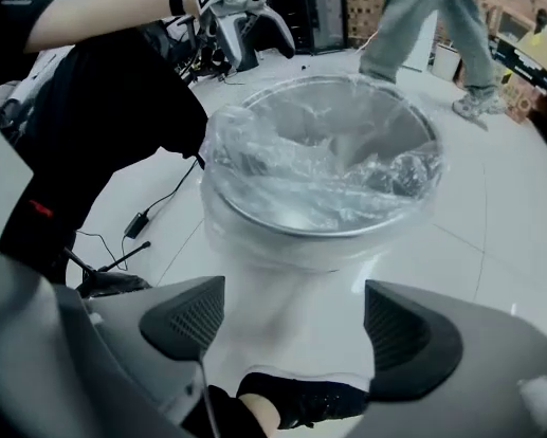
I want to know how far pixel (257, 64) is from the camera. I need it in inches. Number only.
38.5
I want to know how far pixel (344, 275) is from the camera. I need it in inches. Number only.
12.9
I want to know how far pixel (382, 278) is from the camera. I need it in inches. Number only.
11.7
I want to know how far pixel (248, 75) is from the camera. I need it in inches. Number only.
35.2
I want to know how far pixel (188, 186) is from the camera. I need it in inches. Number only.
23.4
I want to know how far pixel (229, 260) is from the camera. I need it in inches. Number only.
17.0
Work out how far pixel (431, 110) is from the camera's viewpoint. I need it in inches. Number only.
14.9
